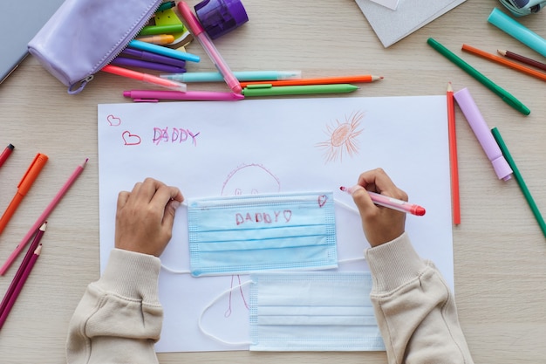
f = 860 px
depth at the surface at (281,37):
40.6 in
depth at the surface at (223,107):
40.4 in
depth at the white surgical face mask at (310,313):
40.0 in
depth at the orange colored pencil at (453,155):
40.3 in
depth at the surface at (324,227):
40.4 in
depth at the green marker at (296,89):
40.2 in
